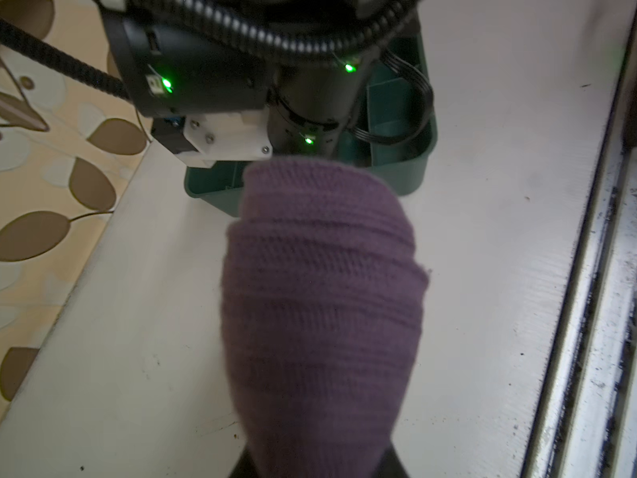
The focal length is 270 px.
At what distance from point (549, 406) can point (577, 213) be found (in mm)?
177

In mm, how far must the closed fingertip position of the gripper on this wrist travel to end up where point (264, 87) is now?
123

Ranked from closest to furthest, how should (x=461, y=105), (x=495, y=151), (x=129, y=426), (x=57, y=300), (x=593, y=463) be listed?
(x=593, y=463) → (x=495, y=151) → (x=461, y=105) → (x=129, y=426) → (x=57, y=300)

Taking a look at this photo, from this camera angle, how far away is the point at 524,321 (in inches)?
10.21

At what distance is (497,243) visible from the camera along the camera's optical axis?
286 millimetres

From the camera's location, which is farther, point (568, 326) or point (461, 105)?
point (461, 105)

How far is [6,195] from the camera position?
1.391 ft

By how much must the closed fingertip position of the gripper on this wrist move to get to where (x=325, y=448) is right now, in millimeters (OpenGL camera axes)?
(2, 9, 37)

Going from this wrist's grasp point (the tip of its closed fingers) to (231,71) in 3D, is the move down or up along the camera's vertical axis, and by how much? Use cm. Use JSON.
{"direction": "up", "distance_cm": 11.8}

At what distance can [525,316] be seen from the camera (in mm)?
260

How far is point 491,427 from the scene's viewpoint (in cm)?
24.6

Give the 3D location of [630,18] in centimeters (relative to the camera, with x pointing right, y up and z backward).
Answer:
(36.0, 23.7, -30.4)

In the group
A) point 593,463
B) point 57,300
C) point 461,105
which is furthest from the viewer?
point 57,300

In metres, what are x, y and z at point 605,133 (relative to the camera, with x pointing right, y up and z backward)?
(0.305, 0.105, -0.281)

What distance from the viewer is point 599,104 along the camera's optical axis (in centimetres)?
29.0

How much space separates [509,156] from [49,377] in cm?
76.5

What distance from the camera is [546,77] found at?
317 mm

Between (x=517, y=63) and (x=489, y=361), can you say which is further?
(x=517, y=63)

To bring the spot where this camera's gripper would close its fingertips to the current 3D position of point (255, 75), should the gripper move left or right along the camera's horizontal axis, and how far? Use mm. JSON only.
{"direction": "left", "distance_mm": 28}

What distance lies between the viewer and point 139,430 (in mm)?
370

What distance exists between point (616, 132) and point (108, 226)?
0.769 m

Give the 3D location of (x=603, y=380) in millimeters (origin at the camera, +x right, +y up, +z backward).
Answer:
(246, -114, -227)

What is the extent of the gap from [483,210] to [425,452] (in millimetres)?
242

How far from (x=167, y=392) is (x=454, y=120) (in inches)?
20.33

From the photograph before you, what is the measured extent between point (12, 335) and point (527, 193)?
82.5 centimetres

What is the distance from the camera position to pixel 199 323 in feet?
1.265

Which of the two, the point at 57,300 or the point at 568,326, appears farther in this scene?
the point at 57,300
